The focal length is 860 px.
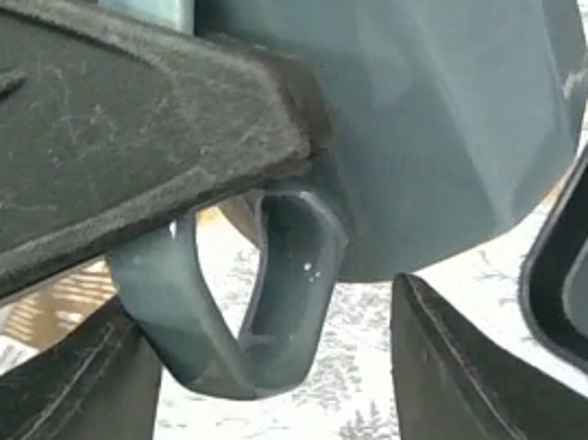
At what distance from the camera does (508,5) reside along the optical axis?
12.8cm

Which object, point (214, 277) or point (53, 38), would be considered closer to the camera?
point (53, 38)

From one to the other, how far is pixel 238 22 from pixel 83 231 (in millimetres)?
34

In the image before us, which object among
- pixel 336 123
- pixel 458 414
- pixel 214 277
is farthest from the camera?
pixel 214 277

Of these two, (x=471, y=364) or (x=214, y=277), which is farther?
(x=214, y=277)

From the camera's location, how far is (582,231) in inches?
17.75

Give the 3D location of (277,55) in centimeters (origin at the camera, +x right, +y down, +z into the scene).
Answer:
(-0.2, -2.1, 10.6)

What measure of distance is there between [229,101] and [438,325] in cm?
4.3

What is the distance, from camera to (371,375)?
0.511m

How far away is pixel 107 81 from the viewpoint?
10.2 centimetres

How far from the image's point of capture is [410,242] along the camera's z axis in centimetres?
14.8

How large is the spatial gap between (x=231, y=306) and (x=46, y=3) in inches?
19.44

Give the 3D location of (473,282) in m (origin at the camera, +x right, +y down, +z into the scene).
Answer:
(0.102, 0.035, 0.488)

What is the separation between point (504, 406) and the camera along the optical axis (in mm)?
90

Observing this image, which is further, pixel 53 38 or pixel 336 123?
pixel 336 123

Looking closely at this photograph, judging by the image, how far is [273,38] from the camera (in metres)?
0.114

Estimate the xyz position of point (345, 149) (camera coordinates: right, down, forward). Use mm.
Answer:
(8, -11, 130)

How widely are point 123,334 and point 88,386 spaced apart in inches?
0.78

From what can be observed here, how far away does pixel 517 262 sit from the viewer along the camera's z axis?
474mm

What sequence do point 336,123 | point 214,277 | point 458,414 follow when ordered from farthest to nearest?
point 214,277 → point 336,123 → point 458,414

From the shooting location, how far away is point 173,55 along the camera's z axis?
10.0cm

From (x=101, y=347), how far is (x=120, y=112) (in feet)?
0.099

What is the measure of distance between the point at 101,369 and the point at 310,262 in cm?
4.9
